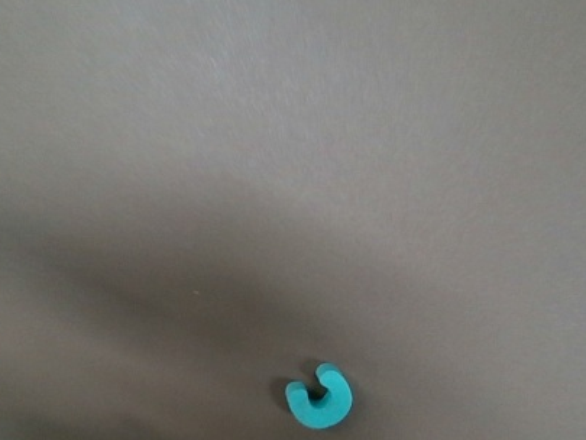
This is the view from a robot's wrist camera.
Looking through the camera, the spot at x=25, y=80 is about 7.7 inches away.
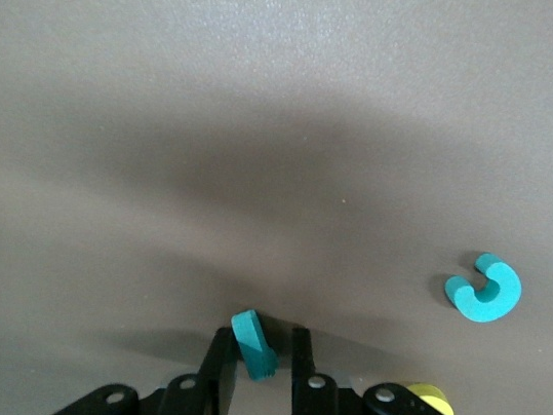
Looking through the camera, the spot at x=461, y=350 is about 6.2 inches away.
